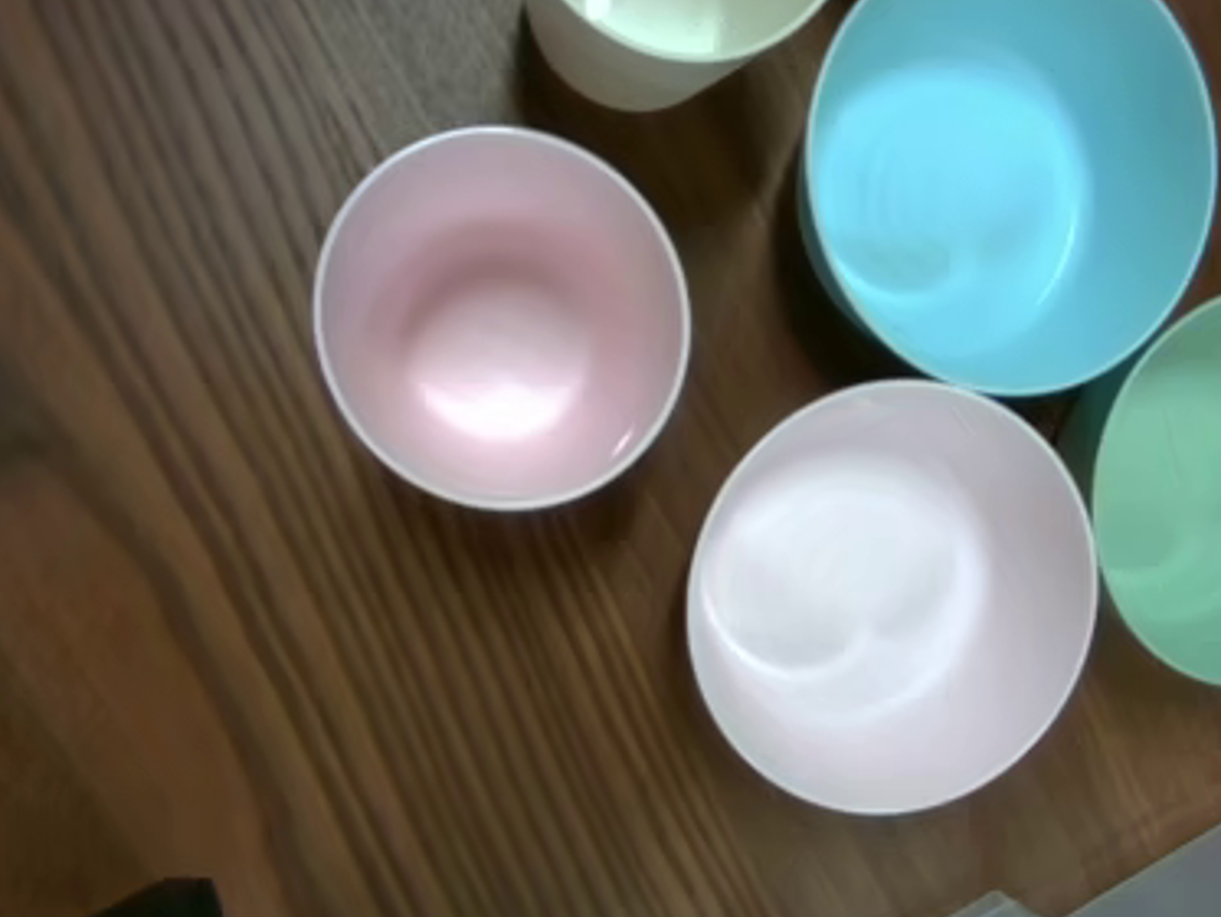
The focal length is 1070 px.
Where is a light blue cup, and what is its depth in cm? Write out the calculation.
Position in the image: (1013, 158)
Endpoints: (806, 180), (1216, 180)
Size in pixels = 1216 - 806 = 410 px
True size ≈ 11.4 cm
Depth = focal length * true size / size in pixels = 1070 * 11.4 / 410 = 29.8 cm
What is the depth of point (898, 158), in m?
0.316
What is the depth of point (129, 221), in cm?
27.2
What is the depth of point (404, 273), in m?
0.278
